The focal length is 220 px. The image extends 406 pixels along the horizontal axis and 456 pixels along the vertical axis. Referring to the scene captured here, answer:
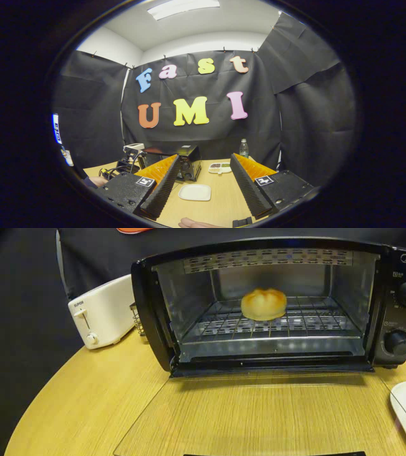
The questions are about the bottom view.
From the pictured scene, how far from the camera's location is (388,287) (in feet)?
0.514

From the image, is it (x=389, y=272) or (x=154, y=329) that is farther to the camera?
(x=154, y=329)

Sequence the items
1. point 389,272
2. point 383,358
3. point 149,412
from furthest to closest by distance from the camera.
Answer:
point 149,412
point 383,358
point 389,272

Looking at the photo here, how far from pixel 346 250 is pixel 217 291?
31.8cm

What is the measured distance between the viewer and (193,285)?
1.156 feet

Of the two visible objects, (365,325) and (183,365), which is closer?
(365,325)

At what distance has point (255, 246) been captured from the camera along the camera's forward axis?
186 millimetres

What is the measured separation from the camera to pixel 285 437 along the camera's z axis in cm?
17.7

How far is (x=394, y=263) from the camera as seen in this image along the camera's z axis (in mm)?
143

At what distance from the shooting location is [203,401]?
0.849ft

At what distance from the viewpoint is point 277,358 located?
257 millimetres

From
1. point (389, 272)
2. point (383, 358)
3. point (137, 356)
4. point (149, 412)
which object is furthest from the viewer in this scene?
point (137, 356)

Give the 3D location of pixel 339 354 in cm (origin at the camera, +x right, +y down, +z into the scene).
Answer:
(16.4, 1.3, 22.7)

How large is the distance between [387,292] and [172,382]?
30.4cm

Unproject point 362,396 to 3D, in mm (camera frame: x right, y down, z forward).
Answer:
(177, 66, 189)

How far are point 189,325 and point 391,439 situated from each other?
316 mm

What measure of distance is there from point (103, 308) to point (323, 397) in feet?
1.608

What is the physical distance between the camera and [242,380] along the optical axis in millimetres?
276

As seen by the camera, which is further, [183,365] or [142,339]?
[142,339]

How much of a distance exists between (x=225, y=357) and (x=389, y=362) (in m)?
0.215

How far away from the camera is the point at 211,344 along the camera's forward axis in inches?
12.13

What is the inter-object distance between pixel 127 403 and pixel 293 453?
24.2 cm

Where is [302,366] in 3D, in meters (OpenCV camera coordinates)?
(0.118, 0.032, 0.239)
